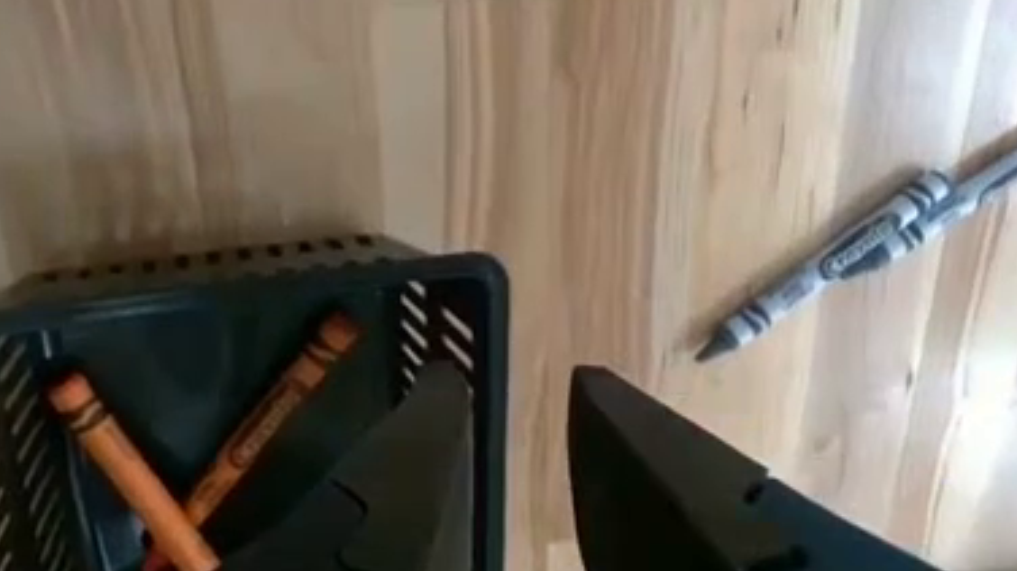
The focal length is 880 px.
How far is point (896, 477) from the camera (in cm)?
31.3
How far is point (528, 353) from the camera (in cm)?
24.9
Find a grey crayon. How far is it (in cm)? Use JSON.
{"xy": [923, 193], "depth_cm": 26.2}
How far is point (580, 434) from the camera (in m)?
0.099
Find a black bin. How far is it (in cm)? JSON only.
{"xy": [190, 363], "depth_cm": 21.9}
